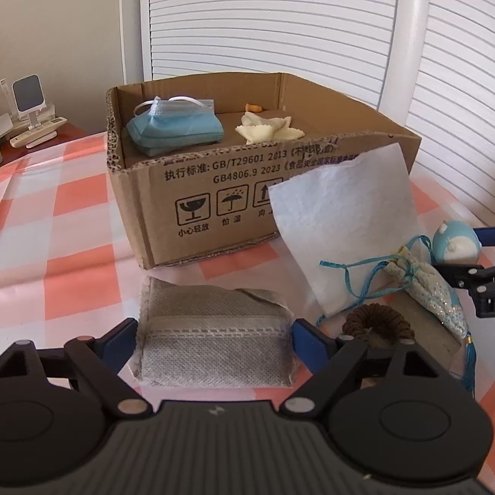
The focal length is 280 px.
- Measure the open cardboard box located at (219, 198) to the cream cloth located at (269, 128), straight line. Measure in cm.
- approx. 13.0 cm
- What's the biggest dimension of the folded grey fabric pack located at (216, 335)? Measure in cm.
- approx. 7.7 cm
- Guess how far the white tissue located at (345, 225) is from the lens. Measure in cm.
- approx. 18.3 cm
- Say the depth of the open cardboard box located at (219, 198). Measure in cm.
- approx. 16.1 cm
